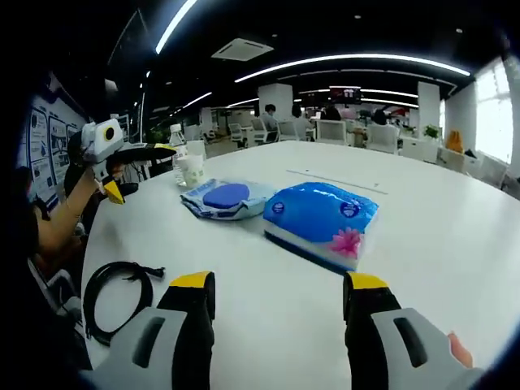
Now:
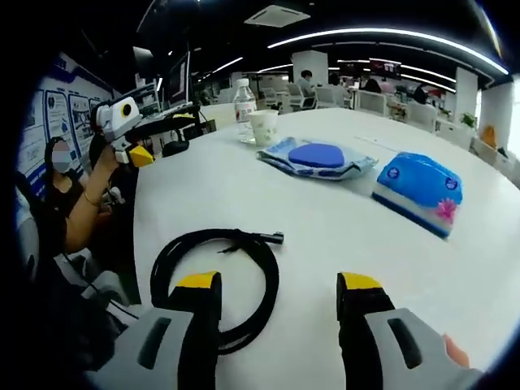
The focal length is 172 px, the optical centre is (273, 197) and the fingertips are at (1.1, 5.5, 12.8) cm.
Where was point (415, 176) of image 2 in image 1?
[302, 209]
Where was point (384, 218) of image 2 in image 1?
[271, 256]
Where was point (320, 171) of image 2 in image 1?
[218, 212]
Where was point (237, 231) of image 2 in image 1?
[135, 264]
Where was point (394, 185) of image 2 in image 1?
[280, 221]
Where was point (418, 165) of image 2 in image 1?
[307, 195]
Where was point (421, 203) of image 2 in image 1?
[311, 239]
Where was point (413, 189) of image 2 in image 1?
[301, 224]
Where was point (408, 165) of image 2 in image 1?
[294, 197]
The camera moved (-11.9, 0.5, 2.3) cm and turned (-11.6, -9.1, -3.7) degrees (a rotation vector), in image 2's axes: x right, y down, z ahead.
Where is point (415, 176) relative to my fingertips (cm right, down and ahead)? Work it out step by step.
Match in image 1: (302, 209)
Lens distortion: too large to triangulate
Depth by eye: about 16.5 cm
Right of the camera: about 18.5 cm
Down from the camera: about -2.7 cm
Offset = (right, down, depth) - fingertips = (18.5, -2.7, 16.5) - (1.1, 5.5, 12.8) = (17.4, -8.2, 3.7) cm
If I closed now, would that point be between the fingertips? no
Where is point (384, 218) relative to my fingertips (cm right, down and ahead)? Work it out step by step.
Match in image 1: (271, 256)
Lens distortion: too large to triangulate
Depth by eye: about 18.6 cm
Right of the camera: about 14.3 cm
Down from the camera: about 2.7 cm
Offset = (right, down, depth) - fingertips = (14.3, 2.7, 18.6) - (1.1, 5.5, 12.8) = (13.2, -2.8, 5.8) cm
If I closed now, would that point be between the fingertips? no
